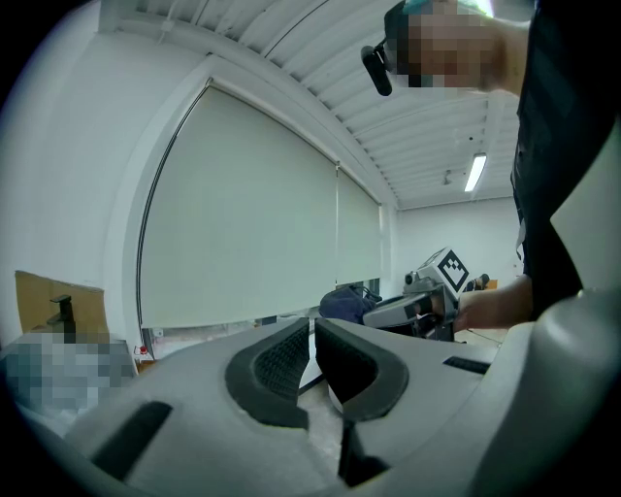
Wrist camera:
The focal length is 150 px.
Q: The spot at (383, 167) from the spot at (295, 226), distance? In m, please. Digits only.
A: 2.26
Q: I need to know: is the spot at (295, 226) nearer the camera than the spot at (333, 210) is? Return a boolean.
A: True
Q: How far is the spot at (389, 256) from where the picture was taken? In m, please. Digits only.
A: 2.88
